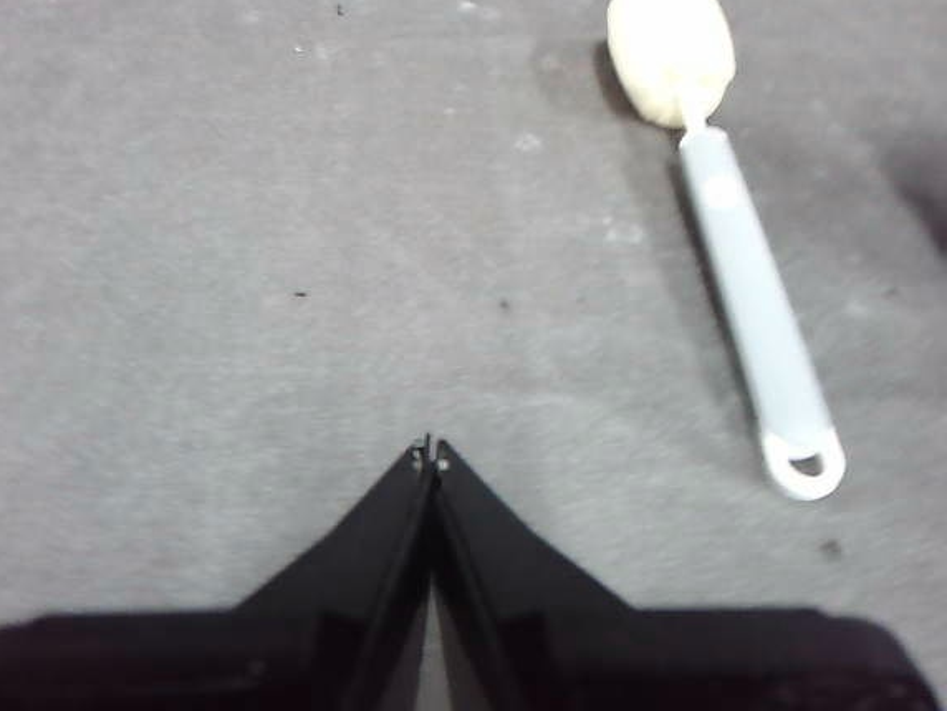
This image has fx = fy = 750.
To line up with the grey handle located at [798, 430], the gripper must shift right.
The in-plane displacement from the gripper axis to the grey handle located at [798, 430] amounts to 107 mm to the right and 36 mm down.
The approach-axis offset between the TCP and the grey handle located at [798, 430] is 78 mm.
